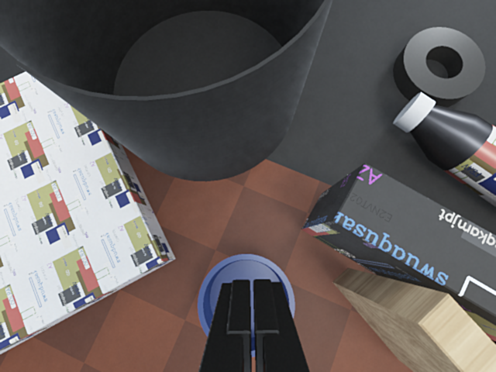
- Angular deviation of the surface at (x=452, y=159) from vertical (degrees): 23 degrees
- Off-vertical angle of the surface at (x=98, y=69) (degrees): 0 degrees
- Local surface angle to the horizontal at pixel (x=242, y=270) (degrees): 0 degrees
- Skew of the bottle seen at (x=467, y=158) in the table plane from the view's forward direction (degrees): 48 degrees
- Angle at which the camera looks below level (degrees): 79 degrees
